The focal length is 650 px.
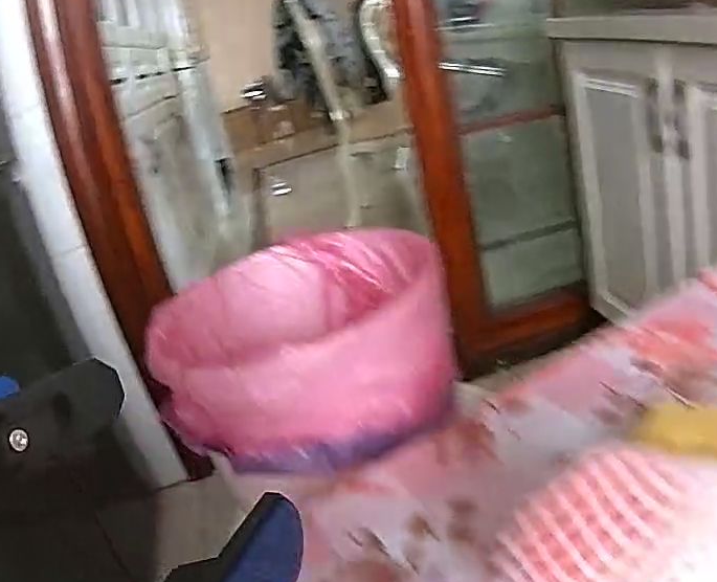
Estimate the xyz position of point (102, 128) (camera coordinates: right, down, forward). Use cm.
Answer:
(-55.7, -33.8, 126.5)

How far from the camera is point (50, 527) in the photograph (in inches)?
35.63

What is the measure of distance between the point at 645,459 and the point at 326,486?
225 mm

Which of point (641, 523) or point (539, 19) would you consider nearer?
point (641, 523)

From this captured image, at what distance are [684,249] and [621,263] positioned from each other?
0.851 feet

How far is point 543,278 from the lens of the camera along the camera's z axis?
1.626 meters

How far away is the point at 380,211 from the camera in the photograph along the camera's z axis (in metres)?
2.987

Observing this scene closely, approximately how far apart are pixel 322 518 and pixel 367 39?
3.408 meters

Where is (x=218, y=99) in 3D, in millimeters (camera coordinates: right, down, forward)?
(-1310, -1669, 5511)

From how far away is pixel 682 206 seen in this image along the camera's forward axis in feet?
3.154

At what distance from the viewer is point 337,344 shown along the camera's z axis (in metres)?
0.391

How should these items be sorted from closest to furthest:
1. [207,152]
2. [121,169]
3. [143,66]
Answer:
[121,169]
[143,66]
[207,152]

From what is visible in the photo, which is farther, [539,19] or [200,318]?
[539,19]

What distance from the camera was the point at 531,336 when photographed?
62.46 inches

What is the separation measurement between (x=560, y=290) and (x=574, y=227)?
6.65 inches

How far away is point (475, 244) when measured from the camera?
150.3 centimetres

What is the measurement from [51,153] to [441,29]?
0.867 metres

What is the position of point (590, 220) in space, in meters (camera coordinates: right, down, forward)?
(0.501, -0.159, 1.341)

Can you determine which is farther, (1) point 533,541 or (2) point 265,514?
(1) point 533,541

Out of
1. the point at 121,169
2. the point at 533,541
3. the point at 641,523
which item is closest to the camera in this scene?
the point at 641,523

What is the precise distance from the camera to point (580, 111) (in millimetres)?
1234

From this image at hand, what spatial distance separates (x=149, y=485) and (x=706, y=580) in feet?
4.854

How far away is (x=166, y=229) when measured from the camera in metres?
1.870
